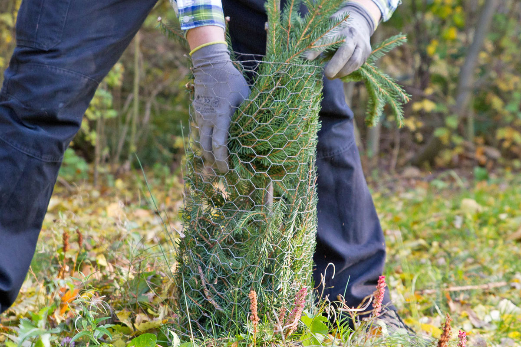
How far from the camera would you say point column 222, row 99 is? 1.19 m
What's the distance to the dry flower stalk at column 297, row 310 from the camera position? 1.16 m
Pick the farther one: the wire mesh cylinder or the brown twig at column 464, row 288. The brown twig
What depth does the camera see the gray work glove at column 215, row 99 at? 1.20 m
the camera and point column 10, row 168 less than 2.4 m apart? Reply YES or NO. YES
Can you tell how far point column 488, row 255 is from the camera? 1.93 m
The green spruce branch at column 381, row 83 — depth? 1.36 m
